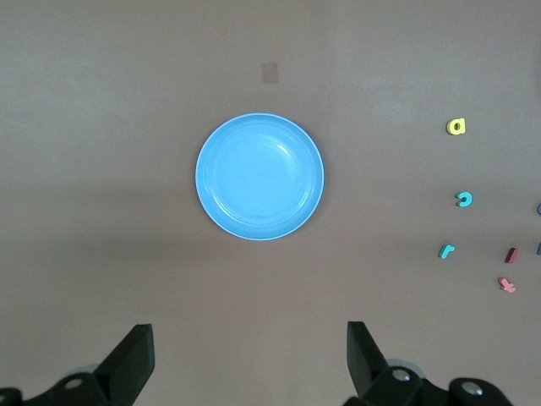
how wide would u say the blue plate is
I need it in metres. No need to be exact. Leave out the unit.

0.20

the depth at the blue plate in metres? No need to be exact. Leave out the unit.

0.52

